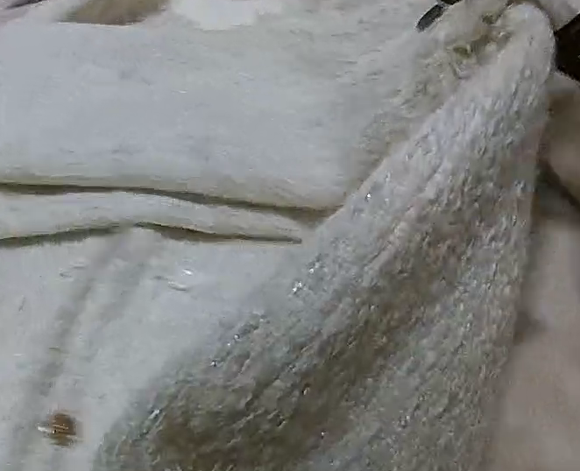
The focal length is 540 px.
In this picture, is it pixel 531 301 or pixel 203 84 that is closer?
pixel 531 301

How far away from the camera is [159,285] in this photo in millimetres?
233

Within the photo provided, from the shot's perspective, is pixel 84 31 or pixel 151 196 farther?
pixel 84 31

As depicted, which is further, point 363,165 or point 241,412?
point 363,165

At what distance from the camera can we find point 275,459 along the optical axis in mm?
121

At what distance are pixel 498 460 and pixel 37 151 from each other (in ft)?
0.951

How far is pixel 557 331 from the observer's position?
21.3cm

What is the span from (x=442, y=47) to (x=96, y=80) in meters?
0.210

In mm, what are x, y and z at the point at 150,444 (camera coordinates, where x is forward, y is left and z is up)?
(109, 30, -46)

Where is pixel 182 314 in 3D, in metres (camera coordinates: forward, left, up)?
(0.221, 0.045, -0.033)

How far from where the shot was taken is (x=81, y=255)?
0.833 ft

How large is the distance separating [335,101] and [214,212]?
0.093 meters

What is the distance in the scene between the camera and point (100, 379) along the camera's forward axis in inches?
8.09

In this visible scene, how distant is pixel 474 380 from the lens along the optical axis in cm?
15.8

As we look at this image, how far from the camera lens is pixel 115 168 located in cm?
27.7

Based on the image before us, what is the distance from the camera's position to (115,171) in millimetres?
276

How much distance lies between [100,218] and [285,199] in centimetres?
9.4

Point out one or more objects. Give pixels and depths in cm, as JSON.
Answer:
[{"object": "fluffy white cardigan", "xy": [59, 289], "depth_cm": 24.3}]
